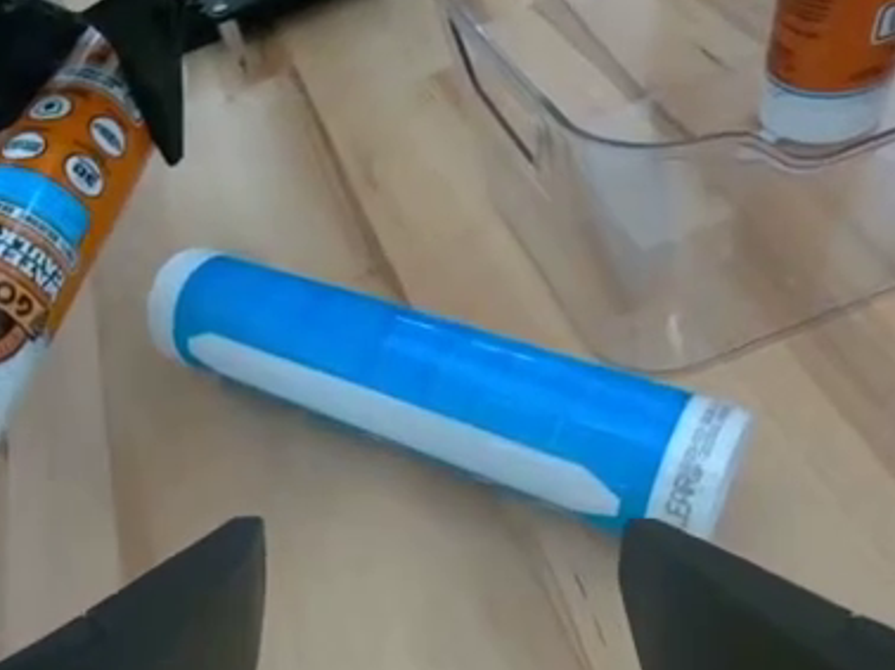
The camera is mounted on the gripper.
In the picture, does the path from the label at (x=844, y=27) to the blue tube at (x=550, y=424) go down or up? Answer: down
Is the blue tube at (x=550, y=424) narrow enough for the fingers, given they open to 67 mm? Yes or no? Answer: yes
Horizontal direction for moving the blue tube at (x=550, y=424) to the label at (x=844, y=27)? (left/right) Answer: right
